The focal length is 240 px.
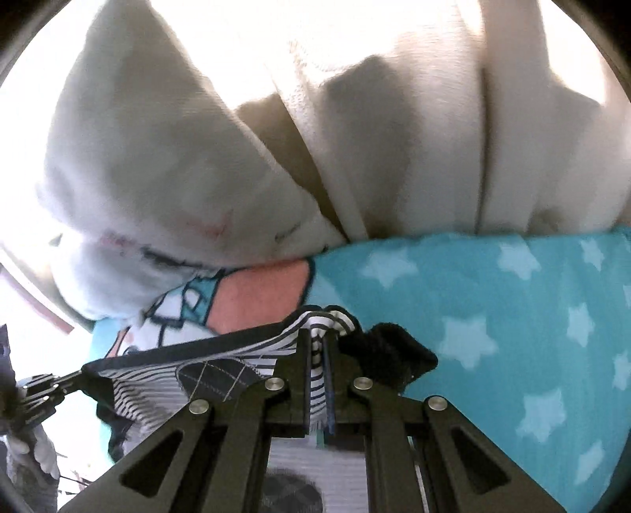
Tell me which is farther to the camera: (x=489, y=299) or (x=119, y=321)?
(x=119, y=321)

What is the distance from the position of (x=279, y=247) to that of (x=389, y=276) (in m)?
0.13

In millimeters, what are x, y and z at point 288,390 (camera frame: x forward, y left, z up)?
(81, 9, -44)

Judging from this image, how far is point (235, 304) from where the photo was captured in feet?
0.89

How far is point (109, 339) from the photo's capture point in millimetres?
343

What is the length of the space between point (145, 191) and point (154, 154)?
3.9cm

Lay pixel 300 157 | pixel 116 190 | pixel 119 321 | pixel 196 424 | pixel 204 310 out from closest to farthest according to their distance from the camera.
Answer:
pixel 196 424
pixel 116 190
pixel 300 157
pixel 204 310
pixel 119 321

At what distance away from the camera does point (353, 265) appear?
0.24 metres

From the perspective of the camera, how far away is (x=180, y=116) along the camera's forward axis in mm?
115

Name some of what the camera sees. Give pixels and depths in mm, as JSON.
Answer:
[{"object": "turquoise star blanket", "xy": [493, 300], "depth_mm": 174}]

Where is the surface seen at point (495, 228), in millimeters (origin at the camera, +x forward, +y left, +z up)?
(234, -226, 52)

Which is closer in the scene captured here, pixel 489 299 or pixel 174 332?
pixel 489 299

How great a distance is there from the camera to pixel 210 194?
18.5cm

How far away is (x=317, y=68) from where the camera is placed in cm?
13.9

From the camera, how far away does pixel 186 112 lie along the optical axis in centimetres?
11.6

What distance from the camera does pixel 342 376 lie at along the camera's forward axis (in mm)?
89

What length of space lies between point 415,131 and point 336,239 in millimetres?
150

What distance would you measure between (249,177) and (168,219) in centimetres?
8.5
